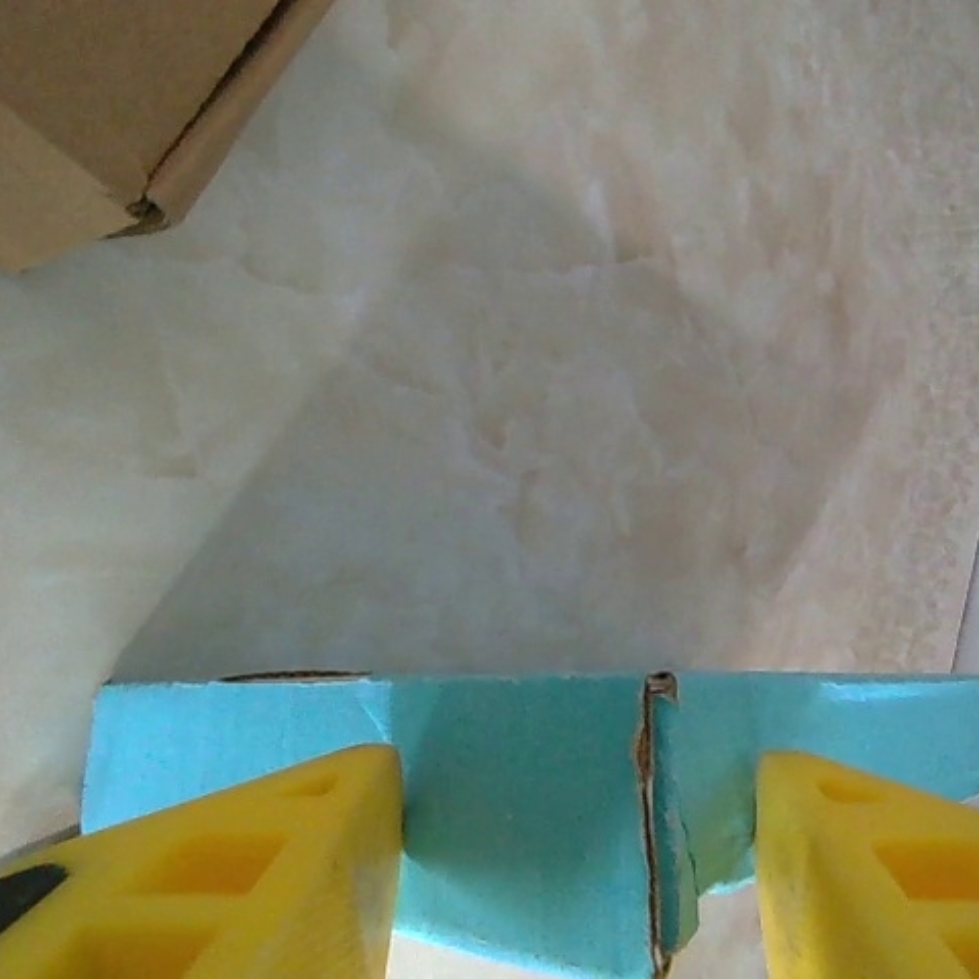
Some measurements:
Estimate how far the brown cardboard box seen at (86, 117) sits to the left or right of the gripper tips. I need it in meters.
0.060 meters to the left.
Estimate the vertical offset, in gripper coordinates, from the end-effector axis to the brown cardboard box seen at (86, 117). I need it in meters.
0.071 meters up.
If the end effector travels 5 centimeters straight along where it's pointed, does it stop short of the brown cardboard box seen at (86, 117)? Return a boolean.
False
